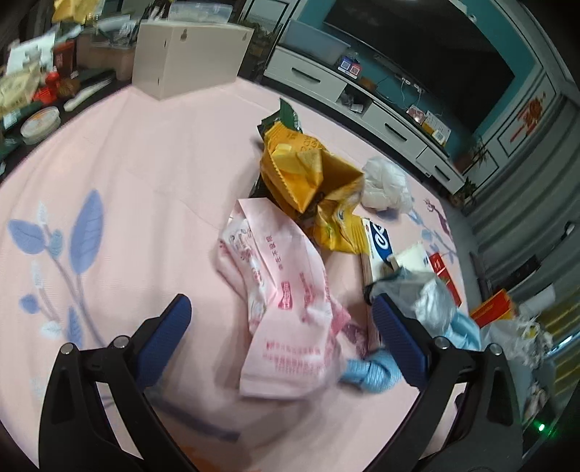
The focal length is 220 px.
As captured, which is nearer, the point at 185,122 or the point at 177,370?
the point at 177,370

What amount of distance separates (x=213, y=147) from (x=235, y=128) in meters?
0.057

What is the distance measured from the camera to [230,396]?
11.0 centimetres

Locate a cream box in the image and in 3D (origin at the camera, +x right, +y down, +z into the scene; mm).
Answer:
[188, 58], at (-130, -246, 220)

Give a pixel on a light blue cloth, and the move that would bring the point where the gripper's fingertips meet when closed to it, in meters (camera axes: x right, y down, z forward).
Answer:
(373, 370), offset (0.066, 0.063, -0.004)

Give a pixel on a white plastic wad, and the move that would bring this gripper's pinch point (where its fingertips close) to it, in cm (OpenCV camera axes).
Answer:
[386, 185], offset (13.0, -9.4, 11.7)

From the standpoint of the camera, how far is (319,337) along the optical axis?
101 mm

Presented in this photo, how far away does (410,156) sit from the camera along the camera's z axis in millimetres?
1576

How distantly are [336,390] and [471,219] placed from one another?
279.5 centimetres

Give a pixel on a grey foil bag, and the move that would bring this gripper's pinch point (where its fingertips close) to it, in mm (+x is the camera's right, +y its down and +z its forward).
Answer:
(424,294), offset (97, 6, -7)

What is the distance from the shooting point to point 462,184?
61.95 inches

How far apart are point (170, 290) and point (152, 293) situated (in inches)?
0.50

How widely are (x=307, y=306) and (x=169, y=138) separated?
219 millimetres

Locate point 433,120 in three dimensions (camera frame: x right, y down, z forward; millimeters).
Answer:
(1382, -1029, 1474)

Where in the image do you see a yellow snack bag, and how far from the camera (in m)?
[308, 182], 0.125 m

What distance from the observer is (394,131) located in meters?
1.476

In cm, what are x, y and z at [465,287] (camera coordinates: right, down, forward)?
(130.6, 37.8, 113.7)

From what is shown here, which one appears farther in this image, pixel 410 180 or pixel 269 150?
pixel 410 180

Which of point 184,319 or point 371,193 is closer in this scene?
point 184,319

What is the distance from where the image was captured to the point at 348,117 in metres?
1.505

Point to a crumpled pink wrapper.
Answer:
(286,301)

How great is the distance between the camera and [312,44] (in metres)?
1.202

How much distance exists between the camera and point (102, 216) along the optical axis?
13.3 cm
